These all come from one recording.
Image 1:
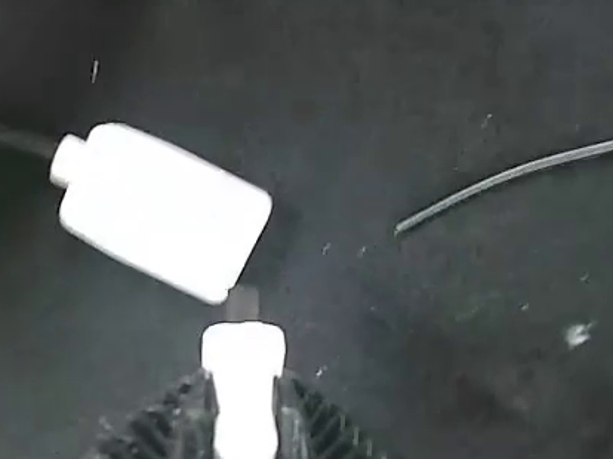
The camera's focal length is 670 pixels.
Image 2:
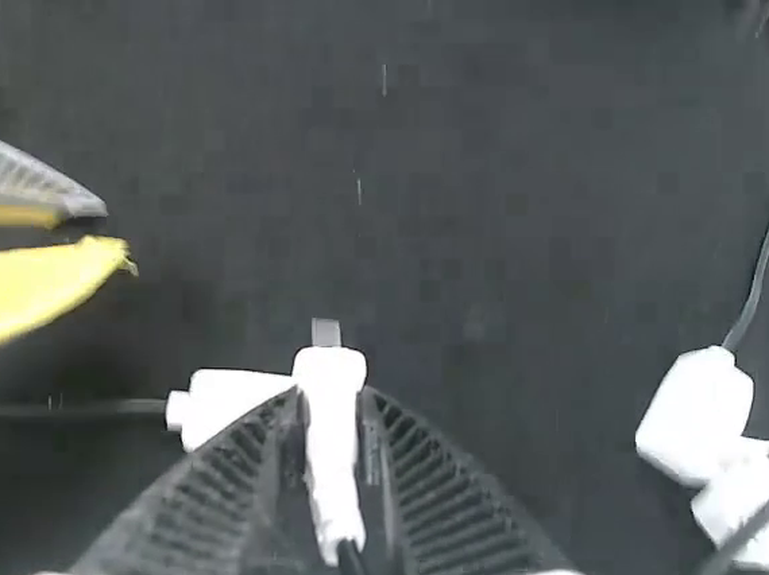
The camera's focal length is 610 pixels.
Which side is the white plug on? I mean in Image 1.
Left.
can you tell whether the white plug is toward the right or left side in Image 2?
Right.
